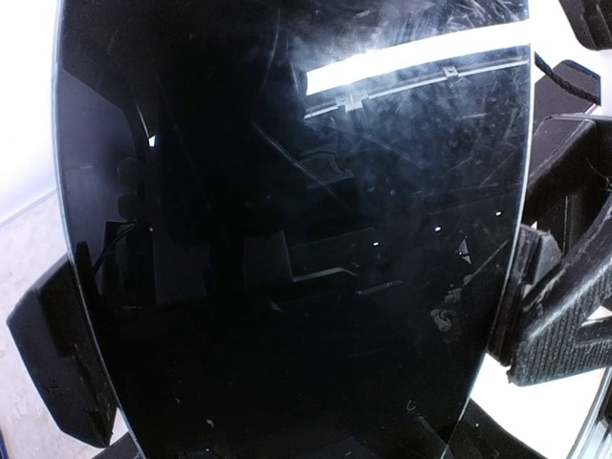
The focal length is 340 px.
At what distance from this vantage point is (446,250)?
0.053 meters

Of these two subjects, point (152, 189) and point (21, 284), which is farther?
point (21, 284)

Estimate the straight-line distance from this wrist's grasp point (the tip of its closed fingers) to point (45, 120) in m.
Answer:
0.483

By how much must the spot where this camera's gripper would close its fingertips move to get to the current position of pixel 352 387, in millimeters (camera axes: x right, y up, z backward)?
(7, 22, 37)

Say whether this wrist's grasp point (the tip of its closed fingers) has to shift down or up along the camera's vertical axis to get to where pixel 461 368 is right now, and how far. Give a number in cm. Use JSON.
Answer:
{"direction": "up", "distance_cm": 2.3}

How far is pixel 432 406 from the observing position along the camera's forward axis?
6.2 centimetres

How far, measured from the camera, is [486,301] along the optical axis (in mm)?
57

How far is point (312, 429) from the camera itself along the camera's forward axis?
60mm

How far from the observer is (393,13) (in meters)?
0.042

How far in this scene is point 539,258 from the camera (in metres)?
0.051

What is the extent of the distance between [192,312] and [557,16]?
2.021 feet

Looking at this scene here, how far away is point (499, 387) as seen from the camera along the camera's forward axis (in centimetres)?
30.6

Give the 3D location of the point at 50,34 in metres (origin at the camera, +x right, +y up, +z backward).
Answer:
(-0.312, 0.238, -0.278)

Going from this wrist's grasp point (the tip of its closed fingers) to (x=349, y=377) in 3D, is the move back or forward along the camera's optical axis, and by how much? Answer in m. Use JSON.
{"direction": "back", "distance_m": 0.037}

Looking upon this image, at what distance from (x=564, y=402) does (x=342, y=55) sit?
0.465m

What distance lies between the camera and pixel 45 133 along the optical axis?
0.360 metres

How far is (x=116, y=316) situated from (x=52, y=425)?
1.119ft

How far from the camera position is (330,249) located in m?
0.051

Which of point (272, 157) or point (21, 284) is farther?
point (21, 284)

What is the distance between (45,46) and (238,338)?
457 millimetres

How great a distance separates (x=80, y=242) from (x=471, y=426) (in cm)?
8.8

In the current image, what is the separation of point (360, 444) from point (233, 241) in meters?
0.052

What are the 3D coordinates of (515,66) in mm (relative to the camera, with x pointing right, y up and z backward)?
(36, 28, -45)

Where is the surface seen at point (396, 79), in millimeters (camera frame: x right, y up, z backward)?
(13, 22, -45)

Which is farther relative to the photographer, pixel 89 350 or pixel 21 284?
pixel 21 284
